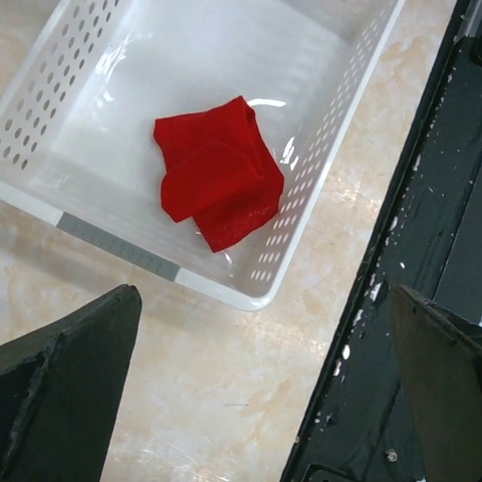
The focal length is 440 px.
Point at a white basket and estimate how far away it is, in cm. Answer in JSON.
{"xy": [135, 60], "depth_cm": 36.3}
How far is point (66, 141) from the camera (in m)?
0.347
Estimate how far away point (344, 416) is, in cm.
38.0
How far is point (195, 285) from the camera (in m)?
0.281
